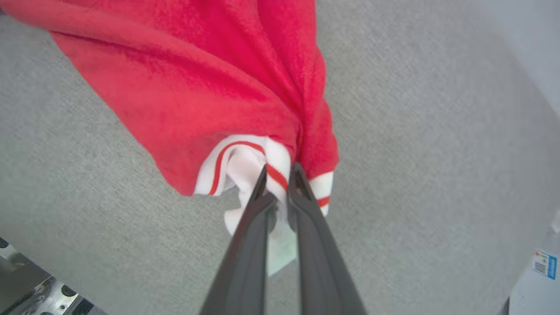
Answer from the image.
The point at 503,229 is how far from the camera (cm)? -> That's 23.7 cm.
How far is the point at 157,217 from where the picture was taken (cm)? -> About 17.1 cm from the camera.
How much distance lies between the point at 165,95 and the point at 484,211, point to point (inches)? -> I get 13.3 in.
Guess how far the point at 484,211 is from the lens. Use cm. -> It's roughly 22.7 cm from the lens.
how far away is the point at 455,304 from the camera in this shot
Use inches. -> The camera is 9.0 in from the point at 455,304.
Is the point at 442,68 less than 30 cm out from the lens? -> yes
